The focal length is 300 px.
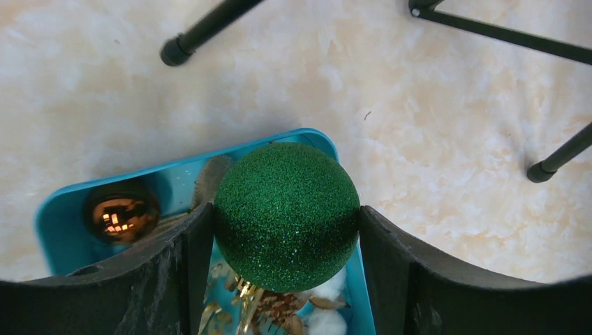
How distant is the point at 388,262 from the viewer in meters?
0.096

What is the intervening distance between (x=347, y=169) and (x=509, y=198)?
0.178 m

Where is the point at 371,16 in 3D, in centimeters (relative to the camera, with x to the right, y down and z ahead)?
(6.5, -13.4, 26.3)

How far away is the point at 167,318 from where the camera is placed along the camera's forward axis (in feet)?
0.268

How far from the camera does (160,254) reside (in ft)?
0.278

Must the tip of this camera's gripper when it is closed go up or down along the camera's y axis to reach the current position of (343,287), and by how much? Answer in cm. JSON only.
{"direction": "down", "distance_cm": 7.8}

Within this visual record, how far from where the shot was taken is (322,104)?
258mm

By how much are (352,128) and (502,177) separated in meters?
0.169

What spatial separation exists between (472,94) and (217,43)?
0.783ft

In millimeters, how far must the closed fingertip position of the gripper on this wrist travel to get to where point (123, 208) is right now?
116

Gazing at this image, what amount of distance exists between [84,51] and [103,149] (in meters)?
0.073

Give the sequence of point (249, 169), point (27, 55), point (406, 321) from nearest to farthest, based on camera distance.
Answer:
point (406, 321) → point (249, 169) → point (27, 55)

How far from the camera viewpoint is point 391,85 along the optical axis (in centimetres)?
27.0

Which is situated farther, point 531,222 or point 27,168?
point 531,222

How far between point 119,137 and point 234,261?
154 millimetres

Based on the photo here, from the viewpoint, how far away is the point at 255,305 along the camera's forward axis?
0.217 metres

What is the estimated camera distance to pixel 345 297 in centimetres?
25.4

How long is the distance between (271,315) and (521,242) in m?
0.268

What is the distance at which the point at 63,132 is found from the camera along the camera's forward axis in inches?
8.59

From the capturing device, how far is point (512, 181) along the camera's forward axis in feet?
0.995

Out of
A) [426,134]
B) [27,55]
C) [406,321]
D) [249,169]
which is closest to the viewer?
[406,321]

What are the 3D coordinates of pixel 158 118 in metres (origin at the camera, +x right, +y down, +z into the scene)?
(-0.106, -0.039, 0.231)

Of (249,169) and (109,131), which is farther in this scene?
(109,131)

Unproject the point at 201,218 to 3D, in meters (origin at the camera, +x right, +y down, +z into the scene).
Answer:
(-0.037, 0.019, 0.119)

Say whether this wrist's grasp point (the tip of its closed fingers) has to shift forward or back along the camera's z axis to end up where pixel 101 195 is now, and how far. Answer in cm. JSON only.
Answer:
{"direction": "forward", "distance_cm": 3.9}

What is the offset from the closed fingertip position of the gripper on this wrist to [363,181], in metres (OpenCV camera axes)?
(0.064, -0.010, 0.120)

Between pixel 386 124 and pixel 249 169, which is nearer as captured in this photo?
pixel 249 169
